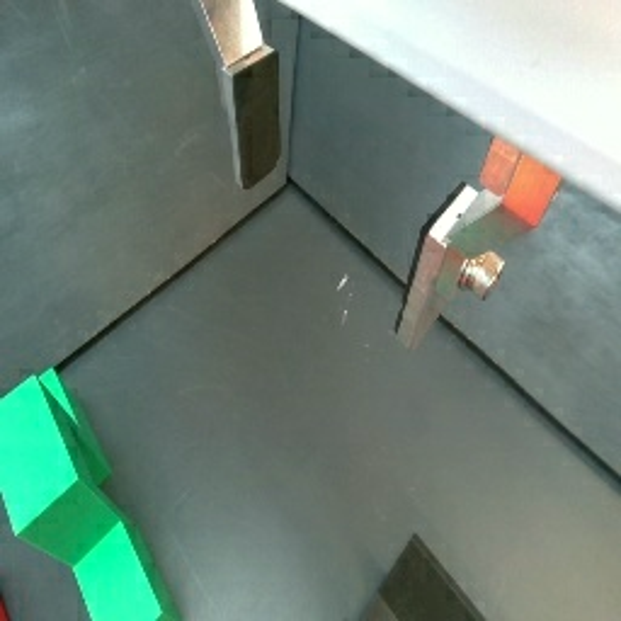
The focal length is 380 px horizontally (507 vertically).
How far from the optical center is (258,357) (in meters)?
0.336

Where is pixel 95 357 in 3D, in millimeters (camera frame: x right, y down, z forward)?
(-184, 30, 335)

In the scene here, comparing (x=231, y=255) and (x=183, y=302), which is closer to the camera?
(x=183, y=302)

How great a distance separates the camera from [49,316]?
1.040ft

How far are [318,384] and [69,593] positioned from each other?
20.8 centimetres

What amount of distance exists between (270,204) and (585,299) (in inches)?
11.86

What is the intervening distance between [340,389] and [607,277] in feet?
0.664

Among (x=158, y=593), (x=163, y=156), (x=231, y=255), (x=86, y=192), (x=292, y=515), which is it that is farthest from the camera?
(x=231, y=255)

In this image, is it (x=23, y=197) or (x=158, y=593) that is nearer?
(x=158, y=593)

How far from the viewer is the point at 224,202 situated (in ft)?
1.297

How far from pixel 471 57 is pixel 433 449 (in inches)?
10.64

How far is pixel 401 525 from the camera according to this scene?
10.70 inches

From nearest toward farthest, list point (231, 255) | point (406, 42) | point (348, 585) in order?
point (406, 42) → point (348, 585) → point (231, 255)

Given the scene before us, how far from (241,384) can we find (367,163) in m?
0.201

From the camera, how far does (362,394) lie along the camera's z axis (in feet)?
1.051

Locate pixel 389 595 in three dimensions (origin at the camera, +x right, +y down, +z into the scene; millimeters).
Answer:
(55, 136, 242)

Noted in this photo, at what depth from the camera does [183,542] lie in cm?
26.6

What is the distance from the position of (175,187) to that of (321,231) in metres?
0.152

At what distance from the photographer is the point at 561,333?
292 millimetres

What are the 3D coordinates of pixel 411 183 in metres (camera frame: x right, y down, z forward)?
(0.099, -0.089, 0.348)

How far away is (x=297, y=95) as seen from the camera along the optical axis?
0.424 meters

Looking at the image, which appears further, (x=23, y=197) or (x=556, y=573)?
(x=23, y=197)

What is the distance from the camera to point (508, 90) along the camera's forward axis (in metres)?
0.062
